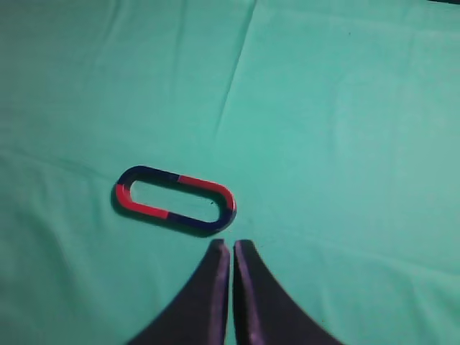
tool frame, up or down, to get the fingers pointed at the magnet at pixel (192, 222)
down
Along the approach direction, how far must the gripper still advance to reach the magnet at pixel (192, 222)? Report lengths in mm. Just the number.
273
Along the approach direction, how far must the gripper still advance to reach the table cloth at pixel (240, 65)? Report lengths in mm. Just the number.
429
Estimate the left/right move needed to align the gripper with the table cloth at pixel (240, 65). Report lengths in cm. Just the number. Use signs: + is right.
2.6
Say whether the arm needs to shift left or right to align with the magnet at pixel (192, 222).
left
